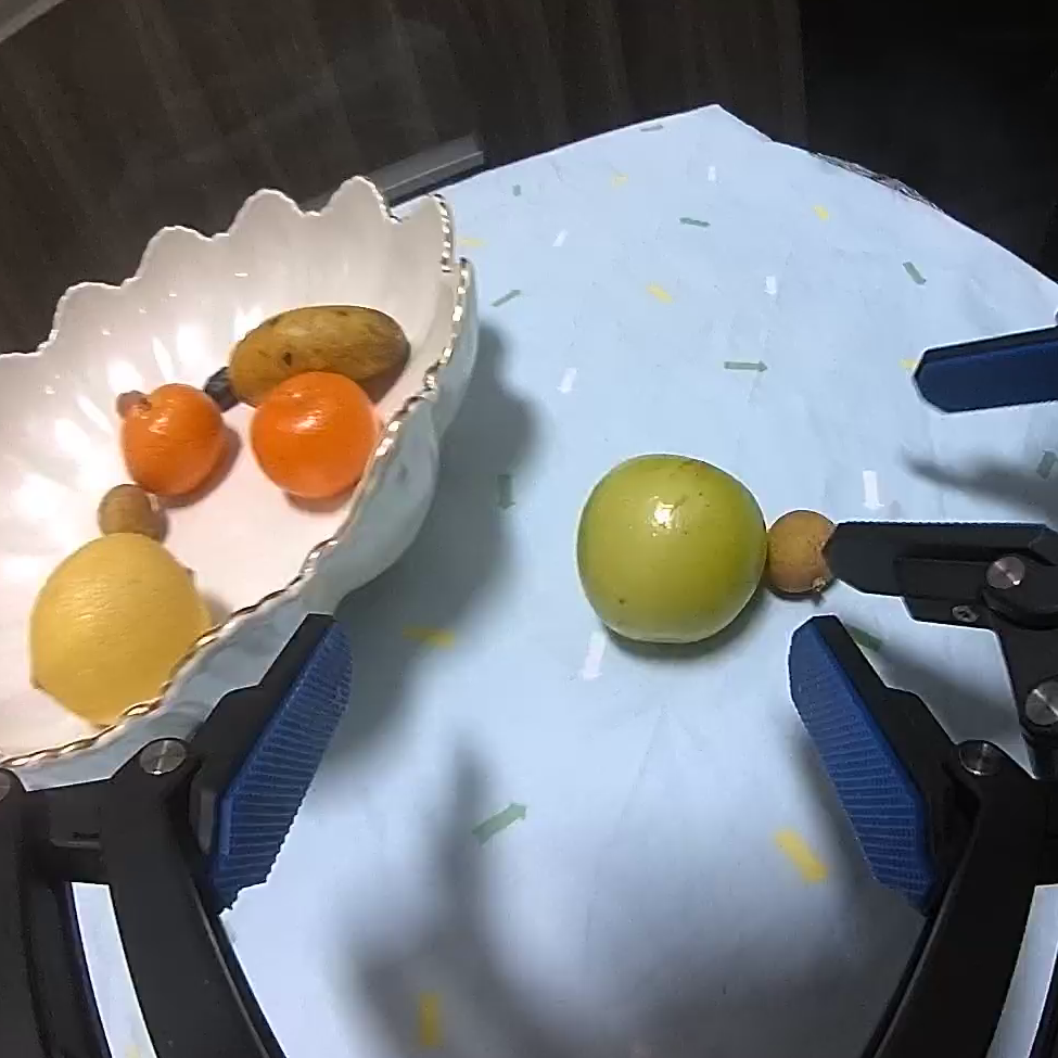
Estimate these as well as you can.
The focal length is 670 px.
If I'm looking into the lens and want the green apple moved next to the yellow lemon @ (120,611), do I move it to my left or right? Right.
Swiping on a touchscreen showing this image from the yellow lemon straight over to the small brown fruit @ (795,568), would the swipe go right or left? Right.
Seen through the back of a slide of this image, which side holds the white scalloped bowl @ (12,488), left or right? Right.
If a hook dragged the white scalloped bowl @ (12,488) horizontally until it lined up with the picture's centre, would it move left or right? Right.
